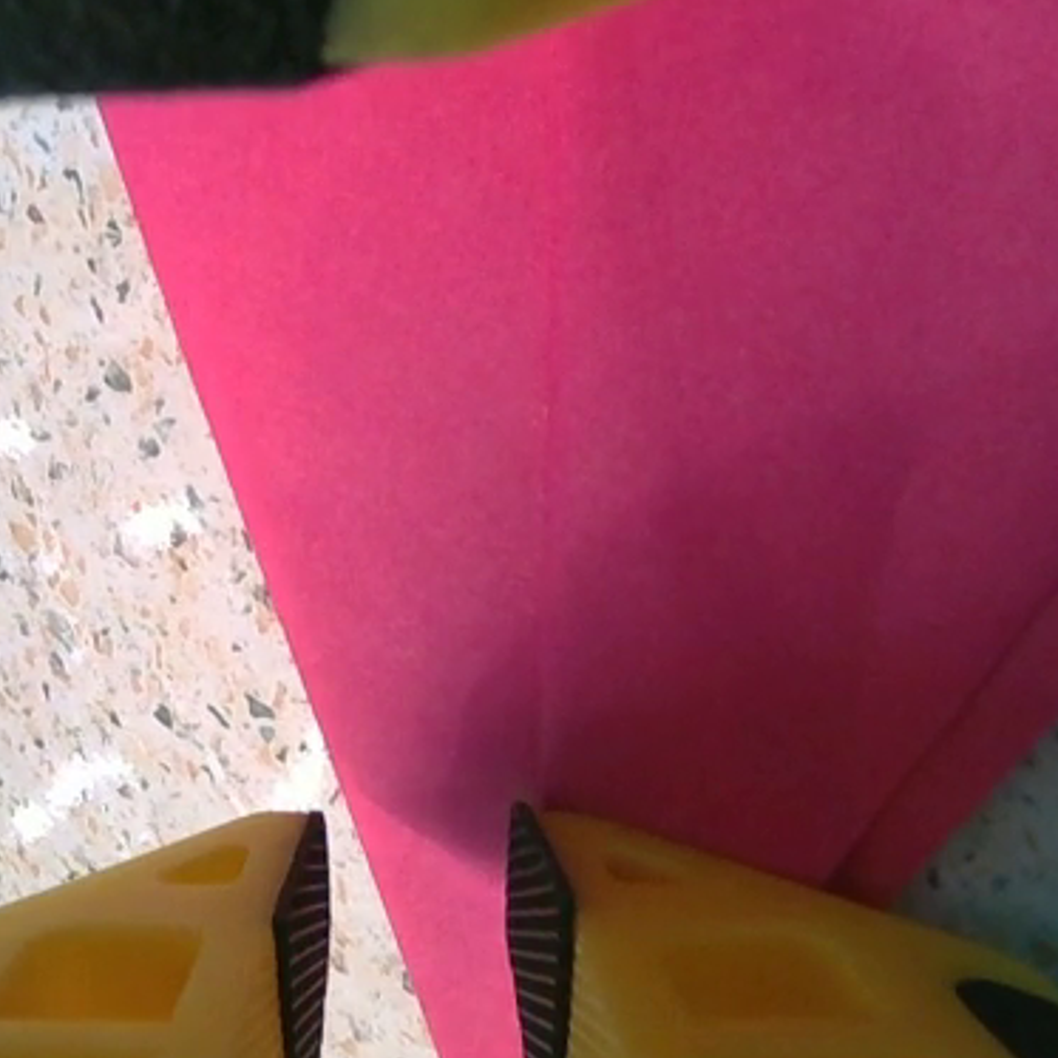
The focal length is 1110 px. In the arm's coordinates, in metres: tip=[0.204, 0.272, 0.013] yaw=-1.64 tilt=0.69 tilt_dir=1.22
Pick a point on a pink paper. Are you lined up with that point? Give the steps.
Pink paper: pixel (690, 364)
Where the gripper would land if lowered straight down: (482, 818)
Gap right in the image ≈ 0.018 m
Gap up in the image ≈ 0.044 m
Image right, in the arm's axes = (cos(yaw), sin(yaw)) = (cos(-1.64), sin(-1.64)) = (-0.069, -0.998)
Image up, in the arm's axes = (-sin(yaw), cos(yaw)) = (0.998, -0.069)
Move = gap right × image right + gap up × image up = 0.018 × (-0.069, -0.998) + 0.044 × (0.998, -0.069) = (0.043, -0.021) m
Goal = tip + move = (0.204, 0.272) + (0.043, -0.021) = (0.247, 0.251) m
Length of the move = √(0.043² + (-0.021)²) = 0.048 m
Lined up (within 0.02 m)? 0.048 ≥ 0.02, so no
